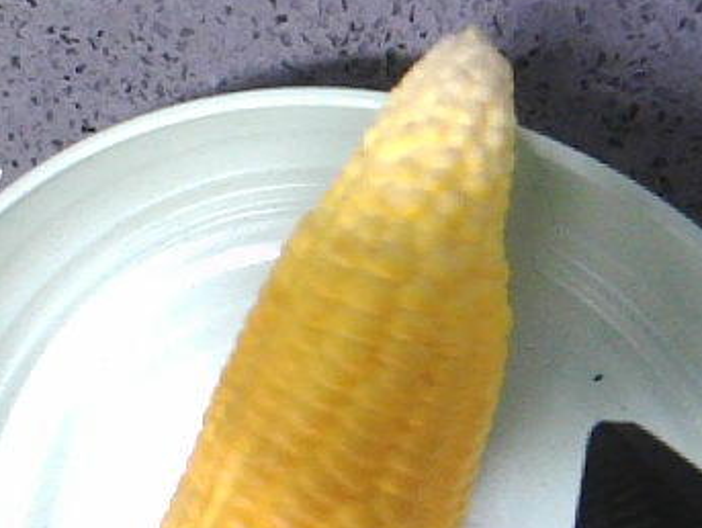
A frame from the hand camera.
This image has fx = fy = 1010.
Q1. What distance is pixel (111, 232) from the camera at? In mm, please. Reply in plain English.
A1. The estimated depth of pixel (111, 232) from the camera is 197 millimeters.

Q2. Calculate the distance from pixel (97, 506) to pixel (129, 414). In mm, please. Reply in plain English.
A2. The actual distance between pixel (97, 506) and pixel (129, 414) is close to 21 millimeters.

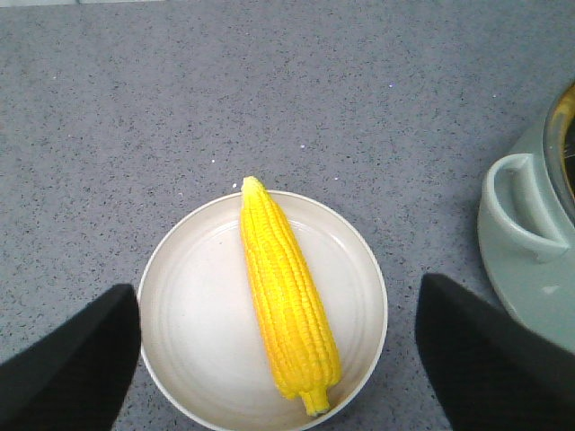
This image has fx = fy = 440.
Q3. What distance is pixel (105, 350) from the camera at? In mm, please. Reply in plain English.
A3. The estimated depth of pixel (105, 350) from the camera is 99 millimeters.

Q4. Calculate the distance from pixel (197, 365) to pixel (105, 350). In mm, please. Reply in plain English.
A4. The actual distance between pixel (197, 365) and pixel (105, 350) is close to 258 millimeters.

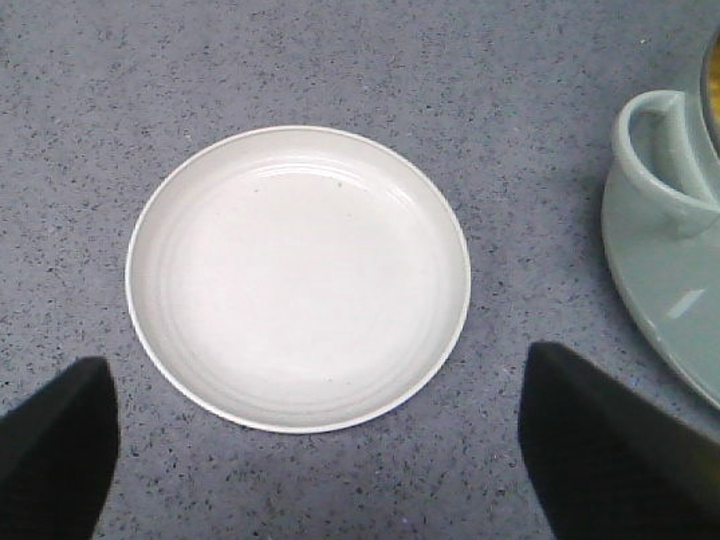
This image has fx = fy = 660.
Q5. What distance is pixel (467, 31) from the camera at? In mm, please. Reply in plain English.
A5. The estimated depth of pixel (467, 31) from the camera is 525 millimeters.

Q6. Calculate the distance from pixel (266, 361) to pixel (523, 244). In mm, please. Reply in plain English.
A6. The actual distance between pixel (266, 361) and pixel (523, 244) is close to 181 millimeters.

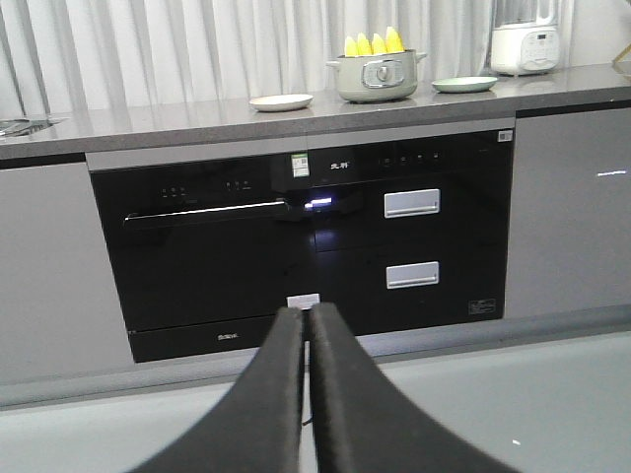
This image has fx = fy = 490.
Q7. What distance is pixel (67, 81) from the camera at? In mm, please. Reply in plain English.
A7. The estimated depth of pixel (67, 81) from the camera is 1851 millimeters.

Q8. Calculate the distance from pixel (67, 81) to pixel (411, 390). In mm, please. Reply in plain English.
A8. The actual distance between pixel (67, 81) and pixel (411, 390) is close to 1630 millimeters.

